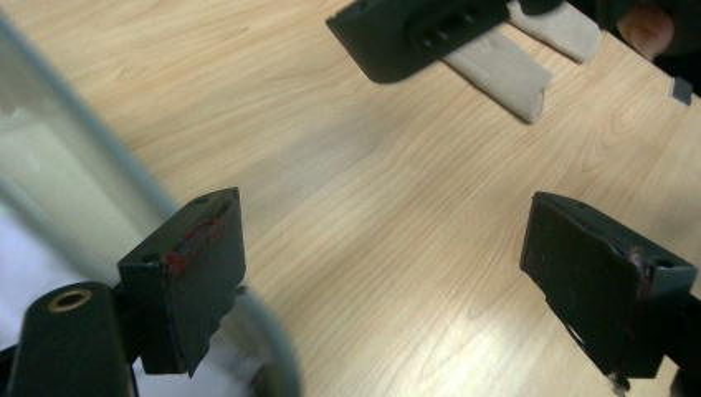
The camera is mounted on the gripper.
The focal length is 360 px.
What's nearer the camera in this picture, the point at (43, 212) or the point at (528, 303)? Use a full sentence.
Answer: Of the point at (43, 212) and the point at (528, 303), the shallower in depth is the point at (43, 212).
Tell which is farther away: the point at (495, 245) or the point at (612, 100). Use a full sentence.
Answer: Ranking the point at (495, 245) and the point at (612, 100) by depth, the farther comes out as the point at (612, 100).
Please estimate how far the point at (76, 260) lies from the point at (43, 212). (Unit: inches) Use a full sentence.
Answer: The distance separating the point at (76, 260) and the point at (43, 212) is roughly 1.4 inches.
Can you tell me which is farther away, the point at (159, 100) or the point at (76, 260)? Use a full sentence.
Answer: Between the point at (159, 100) and the point at (76, 260), the object deeper in the scene is the point at (159, 100).
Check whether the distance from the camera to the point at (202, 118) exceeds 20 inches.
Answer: no
